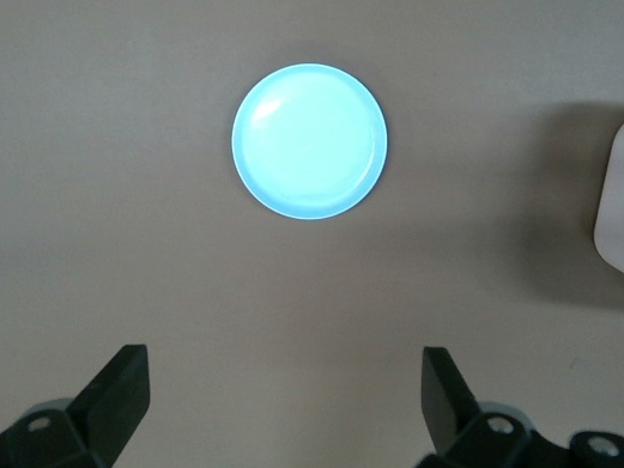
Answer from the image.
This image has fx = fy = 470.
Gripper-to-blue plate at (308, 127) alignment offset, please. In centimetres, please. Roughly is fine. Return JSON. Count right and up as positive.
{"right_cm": 0, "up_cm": 11}

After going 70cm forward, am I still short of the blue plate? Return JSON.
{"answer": false}

